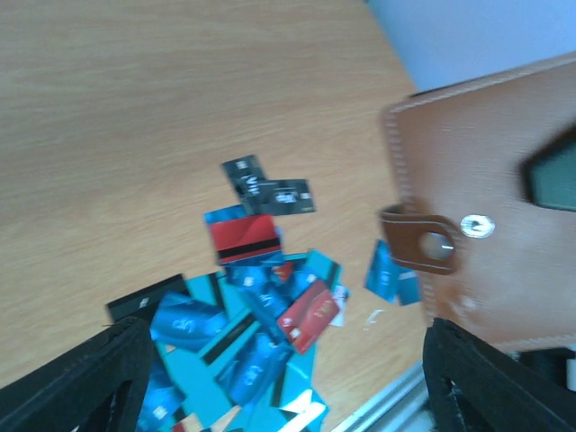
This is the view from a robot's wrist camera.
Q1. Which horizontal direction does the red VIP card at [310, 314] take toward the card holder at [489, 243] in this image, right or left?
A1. Right

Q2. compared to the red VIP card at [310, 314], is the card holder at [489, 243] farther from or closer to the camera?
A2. Closer

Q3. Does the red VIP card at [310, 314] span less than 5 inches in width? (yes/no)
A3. Yes

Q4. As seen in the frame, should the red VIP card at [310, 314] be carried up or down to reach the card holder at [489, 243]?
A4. Up

